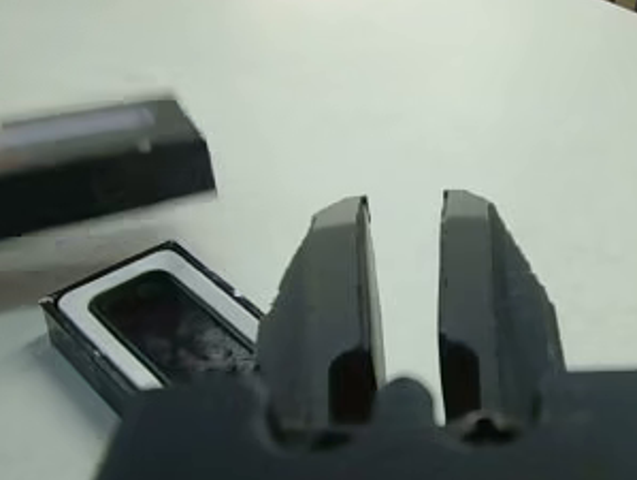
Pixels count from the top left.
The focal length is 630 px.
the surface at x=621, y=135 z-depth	40.0 centimeters.
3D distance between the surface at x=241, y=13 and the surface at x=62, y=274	29.3 centimeters.
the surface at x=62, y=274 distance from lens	26.9 centimeters.
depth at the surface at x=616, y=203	33.7 centimeters.
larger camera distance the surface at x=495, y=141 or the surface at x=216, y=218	The surface at x=495, y=141.
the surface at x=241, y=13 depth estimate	49.3 centimeters.
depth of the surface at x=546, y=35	52.8 centimeters.
